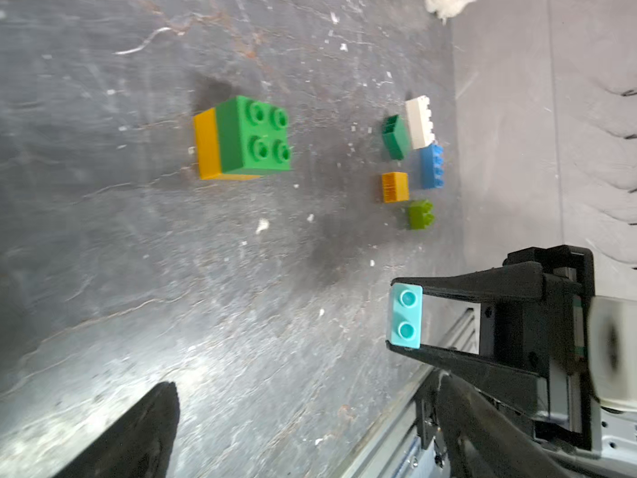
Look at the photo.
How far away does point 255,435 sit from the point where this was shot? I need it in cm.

Roughly 18.8 centimeters.

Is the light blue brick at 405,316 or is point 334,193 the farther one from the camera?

Point 334,193.

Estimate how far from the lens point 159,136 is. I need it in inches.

Roughly 5.6 inches.

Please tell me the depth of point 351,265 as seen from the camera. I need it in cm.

Roughly 28.7 centimeters.

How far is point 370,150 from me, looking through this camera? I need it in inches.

Roughly 12.9 inches.

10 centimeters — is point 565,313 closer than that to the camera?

No.

